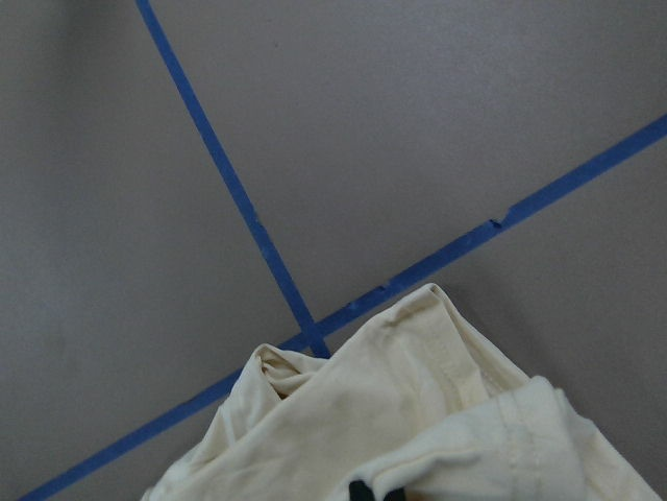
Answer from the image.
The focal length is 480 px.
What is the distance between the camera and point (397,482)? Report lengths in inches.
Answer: Depth: 7.1 in.
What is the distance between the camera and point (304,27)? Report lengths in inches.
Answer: Depth: 13.1 in.
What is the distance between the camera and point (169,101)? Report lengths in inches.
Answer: Depth: 14.1 in.
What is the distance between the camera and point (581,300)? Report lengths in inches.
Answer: Depth: 10.1 in.
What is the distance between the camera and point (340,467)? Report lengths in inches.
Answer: Depth: 11.0 in.
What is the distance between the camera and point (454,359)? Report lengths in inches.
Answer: Depth: 10.4 in.
